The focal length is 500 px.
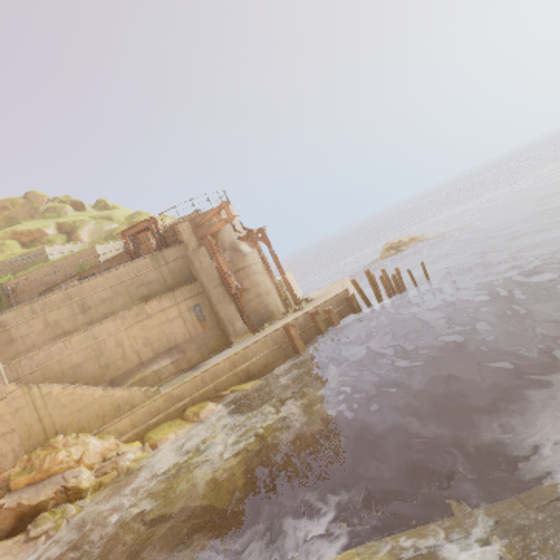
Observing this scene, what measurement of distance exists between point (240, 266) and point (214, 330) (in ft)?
12.3

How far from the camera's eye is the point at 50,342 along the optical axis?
21.5 metres

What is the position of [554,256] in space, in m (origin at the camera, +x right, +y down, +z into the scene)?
(12.92, -1.37, 25.44)

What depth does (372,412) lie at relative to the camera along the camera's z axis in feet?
54.2

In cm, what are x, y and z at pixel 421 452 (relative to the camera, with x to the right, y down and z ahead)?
(320, 391, 1284)

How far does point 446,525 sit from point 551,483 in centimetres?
168

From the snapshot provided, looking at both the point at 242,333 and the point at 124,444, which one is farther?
the point at 242,333

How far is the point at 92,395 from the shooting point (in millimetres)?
19504

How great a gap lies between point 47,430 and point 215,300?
10.1 m

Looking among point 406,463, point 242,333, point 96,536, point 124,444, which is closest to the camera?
point 406,463

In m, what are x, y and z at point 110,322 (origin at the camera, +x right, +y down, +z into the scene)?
(-8.03, 1.93, 22.99)

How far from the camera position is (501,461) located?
11110mm

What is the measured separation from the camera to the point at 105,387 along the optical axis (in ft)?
66.5

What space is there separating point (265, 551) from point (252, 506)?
197 cm

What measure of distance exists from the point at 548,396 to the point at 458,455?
2.69 meters

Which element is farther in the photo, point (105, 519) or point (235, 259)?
point (235, 259)

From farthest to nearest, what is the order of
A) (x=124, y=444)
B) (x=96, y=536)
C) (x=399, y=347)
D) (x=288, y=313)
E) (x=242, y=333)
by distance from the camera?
(x=288, y=313) → (x=242, y=333) → (x=399, y=347) → (x=124, y=444) → (x=96, y=536)

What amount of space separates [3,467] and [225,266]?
13126 millimetres

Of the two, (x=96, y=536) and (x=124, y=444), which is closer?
(x=96, y=536)

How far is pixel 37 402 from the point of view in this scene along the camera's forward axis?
60.3 feet

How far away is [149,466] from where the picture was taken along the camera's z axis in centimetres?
1856

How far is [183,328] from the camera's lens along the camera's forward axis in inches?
982

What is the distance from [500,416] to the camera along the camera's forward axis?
12854 millimetres
